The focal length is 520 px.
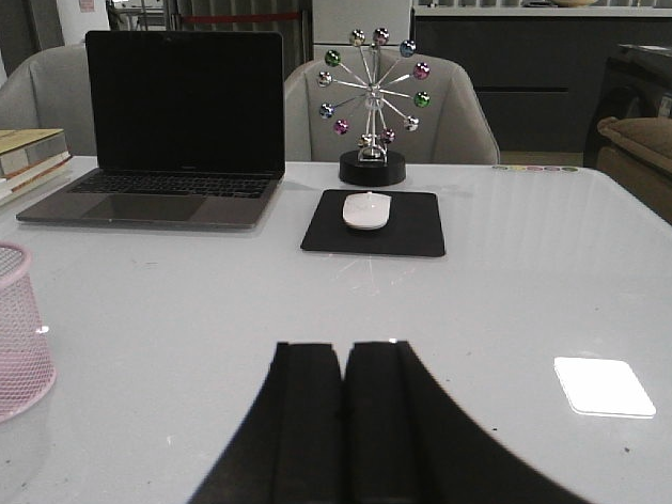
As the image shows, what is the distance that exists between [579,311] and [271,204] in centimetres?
41.1

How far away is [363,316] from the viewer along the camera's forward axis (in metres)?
0.472

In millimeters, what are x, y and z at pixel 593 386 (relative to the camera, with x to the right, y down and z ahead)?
(188, 98, 390)

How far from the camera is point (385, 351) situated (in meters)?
0.114

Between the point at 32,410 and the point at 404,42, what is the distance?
0.658 meters

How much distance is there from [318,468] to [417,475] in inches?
0.59

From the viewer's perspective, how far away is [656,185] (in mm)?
1333

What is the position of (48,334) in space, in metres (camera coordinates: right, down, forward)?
(-0.242, 0.070, 0.448)

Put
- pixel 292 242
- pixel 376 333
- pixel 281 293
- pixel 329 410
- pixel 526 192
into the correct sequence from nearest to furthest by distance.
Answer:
pixel 329 410, pixel 376 333, pixel 281 293, pixel 292 242, pixel 526 192

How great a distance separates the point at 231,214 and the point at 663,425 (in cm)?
49.7

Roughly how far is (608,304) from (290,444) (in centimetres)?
48.2

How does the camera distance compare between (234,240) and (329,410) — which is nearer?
(329,410)

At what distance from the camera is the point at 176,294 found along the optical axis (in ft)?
1.670

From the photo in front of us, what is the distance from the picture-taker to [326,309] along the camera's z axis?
48.3cm

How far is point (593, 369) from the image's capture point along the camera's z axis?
40.7cm

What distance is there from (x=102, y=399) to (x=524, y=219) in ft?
1.732

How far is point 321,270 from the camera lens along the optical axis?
1.812ft

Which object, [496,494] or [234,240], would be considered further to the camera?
[234,240]

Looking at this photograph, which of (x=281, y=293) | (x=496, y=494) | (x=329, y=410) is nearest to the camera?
(x=496, y=494)

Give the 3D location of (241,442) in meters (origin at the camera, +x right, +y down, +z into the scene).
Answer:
(-0.015, 0.030, 0.084)

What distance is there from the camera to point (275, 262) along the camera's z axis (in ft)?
1.870

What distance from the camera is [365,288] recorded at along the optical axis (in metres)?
0.517

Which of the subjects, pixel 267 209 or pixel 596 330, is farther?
pixel 267 209
